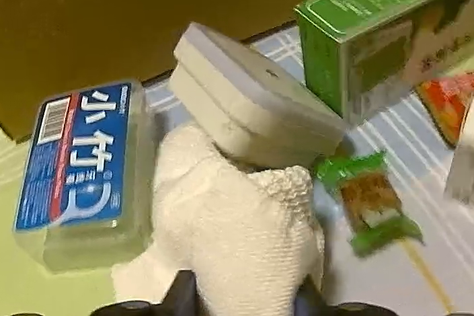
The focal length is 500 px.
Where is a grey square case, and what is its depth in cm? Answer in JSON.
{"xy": [254, 93], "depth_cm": 17.6}
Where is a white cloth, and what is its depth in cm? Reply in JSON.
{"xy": [241, 234], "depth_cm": 14.3}
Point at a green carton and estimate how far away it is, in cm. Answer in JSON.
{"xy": [402, 25], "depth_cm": 20.2}
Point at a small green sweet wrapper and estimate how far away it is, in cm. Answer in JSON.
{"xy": [368, 200], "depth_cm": 19.3}
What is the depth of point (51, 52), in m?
0.225
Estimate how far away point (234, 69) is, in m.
0.184
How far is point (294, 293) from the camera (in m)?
0.134
